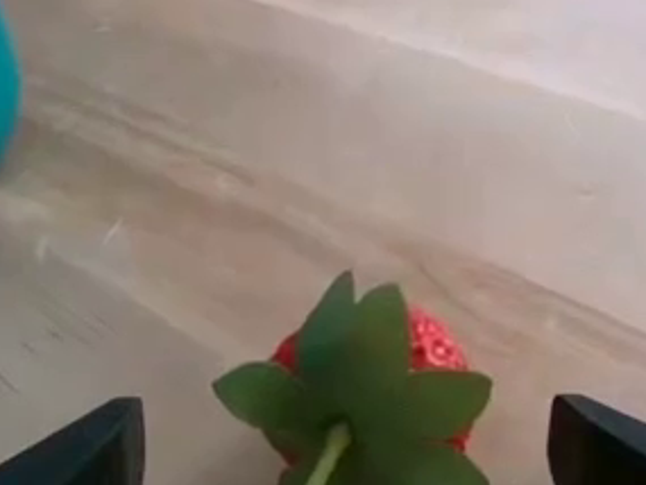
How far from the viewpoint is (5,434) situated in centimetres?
13.5

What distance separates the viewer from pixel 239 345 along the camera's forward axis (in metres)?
0.139

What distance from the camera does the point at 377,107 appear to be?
0.173 meters

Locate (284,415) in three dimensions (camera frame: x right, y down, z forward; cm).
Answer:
(-0.5, 2.4, 9.9)

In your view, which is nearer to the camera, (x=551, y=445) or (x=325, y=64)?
(x=551, y=445)

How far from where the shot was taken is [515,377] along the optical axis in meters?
0.125

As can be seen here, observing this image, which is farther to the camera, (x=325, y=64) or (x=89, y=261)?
(x=325, y=64)

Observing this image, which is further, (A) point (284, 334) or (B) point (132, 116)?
(B) point (132, 116)

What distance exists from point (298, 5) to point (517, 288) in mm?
108

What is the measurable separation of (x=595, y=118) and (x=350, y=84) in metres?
0.056

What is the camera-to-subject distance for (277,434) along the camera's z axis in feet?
0.331

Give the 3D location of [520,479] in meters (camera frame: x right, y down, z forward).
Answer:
(0.031, 0.037, 0.114)

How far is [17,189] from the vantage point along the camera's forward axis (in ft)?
0.582

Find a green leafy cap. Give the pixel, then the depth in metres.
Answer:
(357,424), 0.097 metres

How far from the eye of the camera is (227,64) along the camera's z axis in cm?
19.4

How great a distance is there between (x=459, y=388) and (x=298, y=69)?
4.59 inches

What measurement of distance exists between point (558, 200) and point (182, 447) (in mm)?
86

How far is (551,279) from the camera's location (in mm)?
137
